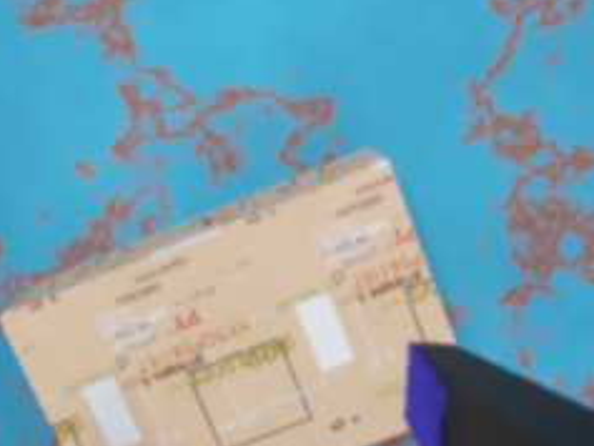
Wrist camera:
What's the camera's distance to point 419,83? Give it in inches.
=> That's 12.0 inches.
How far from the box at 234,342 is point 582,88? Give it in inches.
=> Around 6.0 inches.
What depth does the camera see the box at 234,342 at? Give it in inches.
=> 10.6 inches or so.
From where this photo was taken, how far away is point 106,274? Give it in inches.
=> Roughly 10.4 inches.
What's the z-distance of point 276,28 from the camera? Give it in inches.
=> 11.8 inches, roughly.
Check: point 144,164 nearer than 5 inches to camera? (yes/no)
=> no
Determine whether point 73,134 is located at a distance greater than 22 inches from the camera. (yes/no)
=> no
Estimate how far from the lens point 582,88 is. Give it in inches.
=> Looks like 12.2 inches.
